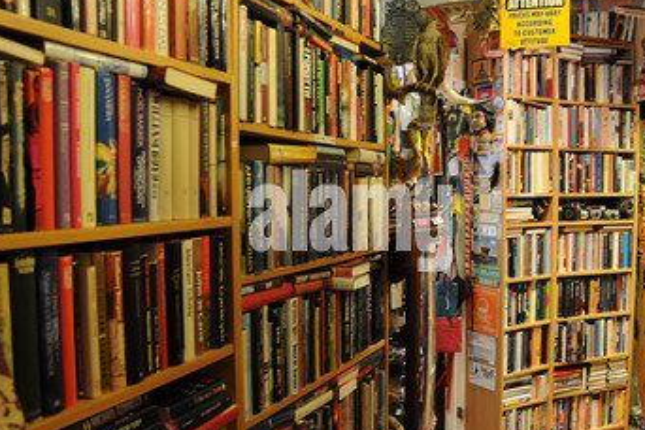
**Question:** How far does the camera sit from the white book at pixel [87, 148] in m?
**Answer:** 0.99m

**Question:** Taking depth into account, what's the distance between pixel [48, 210] and the red book at pixel [74, 146] in m?
**Answer:** 0.10m

**Question:** Can you see whether the wooden bookshelf at pixel [302, 266] or the bookshelf at pixel [553, 253] is farther from the camera?
**Answer:** the bookshelf

**Question:** Tell me the distance between the camera and the red book at pixel [74, 146]. Give it in m.
**Answer:** 0.97m

